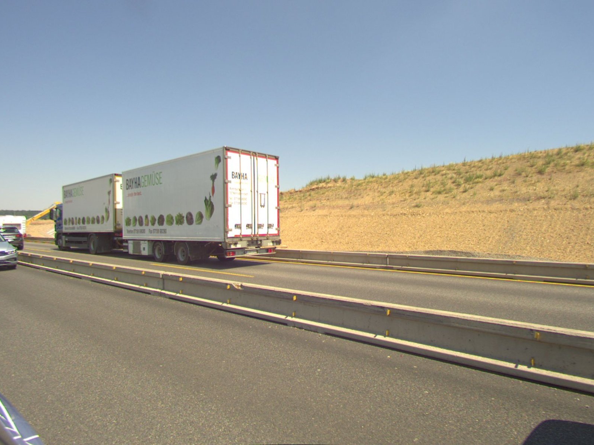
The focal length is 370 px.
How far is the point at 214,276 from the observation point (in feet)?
36.2

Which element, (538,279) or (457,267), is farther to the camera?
(457,267)

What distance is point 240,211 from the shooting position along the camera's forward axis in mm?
11756

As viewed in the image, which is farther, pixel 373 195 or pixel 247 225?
pixel 373 195

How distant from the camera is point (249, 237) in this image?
12060 millimetres

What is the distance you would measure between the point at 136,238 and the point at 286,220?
7.45 m

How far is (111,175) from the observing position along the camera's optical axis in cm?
1814

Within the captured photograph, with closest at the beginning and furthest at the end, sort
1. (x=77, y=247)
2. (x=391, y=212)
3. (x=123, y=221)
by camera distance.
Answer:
(x=123, y=221)
(x=77, y=247)
(x=391, y=212)

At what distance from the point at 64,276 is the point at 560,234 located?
32.8 meters

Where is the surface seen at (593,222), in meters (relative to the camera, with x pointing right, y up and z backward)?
(23.09, 0.02, -28.94)

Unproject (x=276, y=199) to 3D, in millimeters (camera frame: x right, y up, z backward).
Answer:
(-727, 783, -12954)

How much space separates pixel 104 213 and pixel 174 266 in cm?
746

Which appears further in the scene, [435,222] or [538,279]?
[435,222]

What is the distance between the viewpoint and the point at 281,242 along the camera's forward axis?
13218 mm

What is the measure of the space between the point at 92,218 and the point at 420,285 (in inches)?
704

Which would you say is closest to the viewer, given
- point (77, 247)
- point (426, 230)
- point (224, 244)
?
point (224, 244)

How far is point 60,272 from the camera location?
38.2ft

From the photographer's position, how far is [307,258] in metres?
14.4

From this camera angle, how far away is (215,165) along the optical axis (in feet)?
41.2

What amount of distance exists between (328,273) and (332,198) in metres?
47.9

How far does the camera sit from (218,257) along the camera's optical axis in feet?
45.5

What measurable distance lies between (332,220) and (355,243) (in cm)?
774

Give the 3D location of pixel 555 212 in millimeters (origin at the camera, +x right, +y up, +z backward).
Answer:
(22196, 843, -31908)
